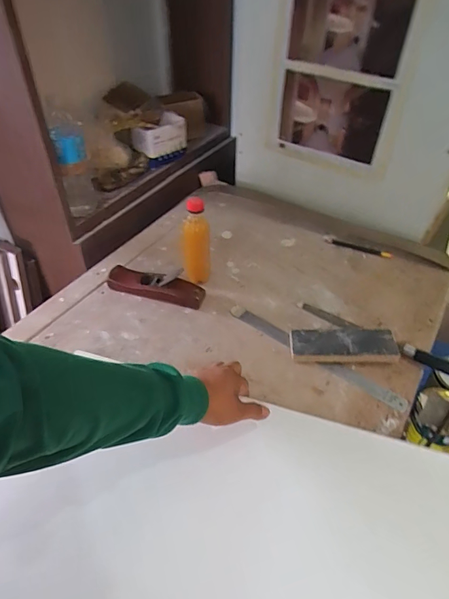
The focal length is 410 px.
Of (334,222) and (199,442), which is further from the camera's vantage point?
(334,222)

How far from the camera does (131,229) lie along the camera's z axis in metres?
0.957

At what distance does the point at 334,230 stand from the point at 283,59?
0.395 m

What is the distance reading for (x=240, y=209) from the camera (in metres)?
1.043

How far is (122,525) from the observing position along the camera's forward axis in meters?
0.502

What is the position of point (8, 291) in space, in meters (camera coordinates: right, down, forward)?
(-0.560, -0.021, 1.058)

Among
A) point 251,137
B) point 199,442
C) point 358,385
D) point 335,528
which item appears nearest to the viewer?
point 335,528

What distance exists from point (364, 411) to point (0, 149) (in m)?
0.909

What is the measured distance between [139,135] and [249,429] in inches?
32.24

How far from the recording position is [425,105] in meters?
0.816

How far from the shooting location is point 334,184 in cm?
100.3

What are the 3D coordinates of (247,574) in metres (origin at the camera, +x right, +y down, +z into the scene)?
(0.026, 0.315, 0.467)

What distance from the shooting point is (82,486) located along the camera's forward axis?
52.3 cm

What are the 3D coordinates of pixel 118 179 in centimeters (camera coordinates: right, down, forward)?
(-27.0, -30.6, 104.0)

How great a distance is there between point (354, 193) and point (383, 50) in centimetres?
30.0

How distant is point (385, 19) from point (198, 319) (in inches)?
26.16

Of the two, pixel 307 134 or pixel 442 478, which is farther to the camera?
pixel 307 134

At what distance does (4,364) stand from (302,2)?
2.922ft

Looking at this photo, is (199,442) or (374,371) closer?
(199,442)

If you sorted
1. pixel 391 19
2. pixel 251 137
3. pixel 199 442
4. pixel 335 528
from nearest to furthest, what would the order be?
pixel 335 528
pixel 199 442
pixel 391 19
pixel 251 137

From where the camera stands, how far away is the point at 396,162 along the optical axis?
90.4 centimetres

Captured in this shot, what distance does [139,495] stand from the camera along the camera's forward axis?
20.56 inches

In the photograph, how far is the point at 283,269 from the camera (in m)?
0.857
